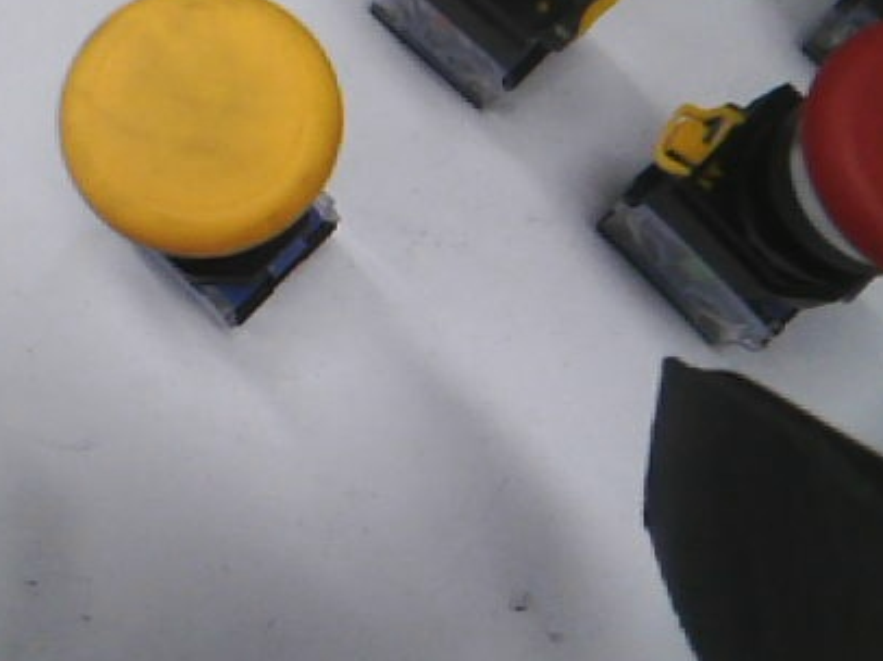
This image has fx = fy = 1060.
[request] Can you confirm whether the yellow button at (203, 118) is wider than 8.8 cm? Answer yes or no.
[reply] No
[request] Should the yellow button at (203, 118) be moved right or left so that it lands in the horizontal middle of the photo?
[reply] Right
